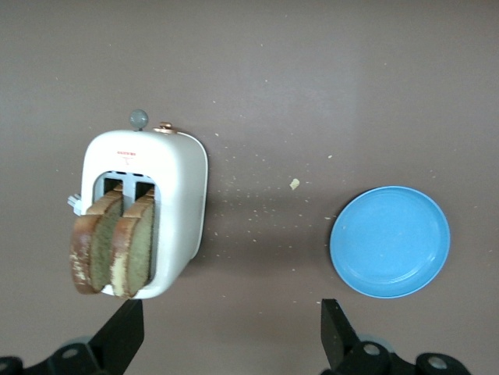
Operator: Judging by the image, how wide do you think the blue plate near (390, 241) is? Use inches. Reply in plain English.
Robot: It's about 7.8 in across.
